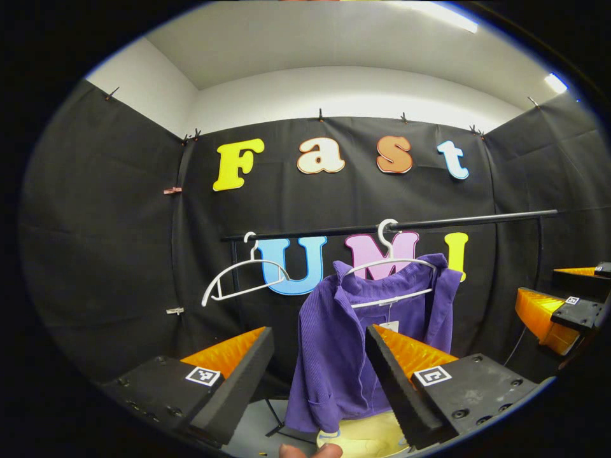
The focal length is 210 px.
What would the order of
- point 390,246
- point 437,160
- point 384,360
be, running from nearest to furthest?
point 384,360 → point 390,246 → point 437,160

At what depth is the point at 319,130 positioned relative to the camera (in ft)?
3.310

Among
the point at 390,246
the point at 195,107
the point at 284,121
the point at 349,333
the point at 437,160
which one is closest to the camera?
the point at 349,333

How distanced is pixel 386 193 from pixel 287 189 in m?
0.476

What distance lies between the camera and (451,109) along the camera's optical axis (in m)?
0.930

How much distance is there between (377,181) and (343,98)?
721 millimetres

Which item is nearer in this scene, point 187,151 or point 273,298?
point 273,298

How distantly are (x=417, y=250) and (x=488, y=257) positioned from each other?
0.509 m

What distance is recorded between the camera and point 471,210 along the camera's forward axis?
2.626ft

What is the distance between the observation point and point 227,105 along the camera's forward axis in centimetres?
114.4

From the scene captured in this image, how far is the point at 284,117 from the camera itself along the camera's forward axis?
1062mm

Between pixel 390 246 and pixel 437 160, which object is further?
pixel 437 160

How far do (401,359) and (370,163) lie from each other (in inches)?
40.09

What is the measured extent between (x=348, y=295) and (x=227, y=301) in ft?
2.527

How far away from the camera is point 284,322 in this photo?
896mm

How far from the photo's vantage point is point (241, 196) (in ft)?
3.206

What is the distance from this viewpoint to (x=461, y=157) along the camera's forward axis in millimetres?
843

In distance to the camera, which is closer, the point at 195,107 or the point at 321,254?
the point at 321,254

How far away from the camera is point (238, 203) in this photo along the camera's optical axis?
0.974 meters

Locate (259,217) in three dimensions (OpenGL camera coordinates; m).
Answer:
(-0.219, 0.061, -0.958)

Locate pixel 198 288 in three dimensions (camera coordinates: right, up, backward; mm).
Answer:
(-577, -357, -941)

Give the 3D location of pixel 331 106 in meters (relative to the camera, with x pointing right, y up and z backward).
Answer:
(0.149, 0.866, -1.042)

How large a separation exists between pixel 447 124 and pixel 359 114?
61.5 centimetres
